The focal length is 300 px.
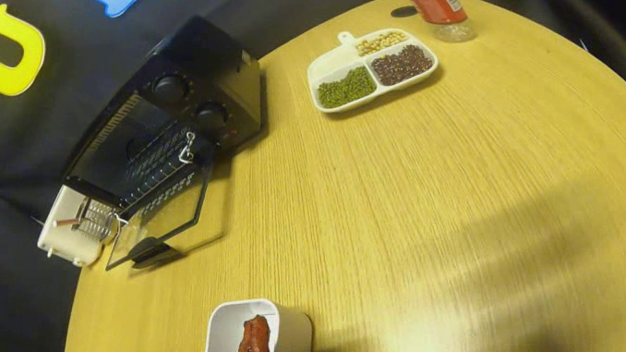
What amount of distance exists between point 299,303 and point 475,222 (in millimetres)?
143

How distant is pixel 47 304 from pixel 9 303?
18.6cm

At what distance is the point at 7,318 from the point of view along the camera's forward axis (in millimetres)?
549

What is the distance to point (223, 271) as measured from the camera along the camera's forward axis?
0.891 ft

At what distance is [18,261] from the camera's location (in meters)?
0.724

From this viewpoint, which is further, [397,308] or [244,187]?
[244,187]

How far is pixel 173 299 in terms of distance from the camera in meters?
0.290

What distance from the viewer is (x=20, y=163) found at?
24.32 inches

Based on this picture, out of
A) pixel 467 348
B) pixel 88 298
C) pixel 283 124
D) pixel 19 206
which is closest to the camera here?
pixel 467 348

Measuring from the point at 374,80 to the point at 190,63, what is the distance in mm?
198

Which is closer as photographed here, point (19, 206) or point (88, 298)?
point (88, 298)

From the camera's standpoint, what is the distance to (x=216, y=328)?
0.572ft

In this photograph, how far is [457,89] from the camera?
24.6 cm

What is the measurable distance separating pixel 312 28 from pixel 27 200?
1112mm

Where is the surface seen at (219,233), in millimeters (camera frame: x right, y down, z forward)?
(-104, 71, 315)

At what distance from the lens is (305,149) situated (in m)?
0.318

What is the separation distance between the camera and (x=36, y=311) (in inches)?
26.81

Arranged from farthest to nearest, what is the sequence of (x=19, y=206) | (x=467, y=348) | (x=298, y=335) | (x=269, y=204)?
1. (x=19, y=206)
2. (x=269, y=204)
3. (x=298, y=335)
4. (x=467, y=348)

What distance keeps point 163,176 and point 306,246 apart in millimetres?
250

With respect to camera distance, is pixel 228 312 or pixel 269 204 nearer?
pixel 228 312

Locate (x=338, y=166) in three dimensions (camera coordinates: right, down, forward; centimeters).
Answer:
(2.3, -1.0, 27.3)

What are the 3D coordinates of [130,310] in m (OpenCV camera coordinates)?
(-0.263, 0.217, 0.332)

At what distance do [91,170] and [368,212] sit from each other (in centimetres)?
47.2
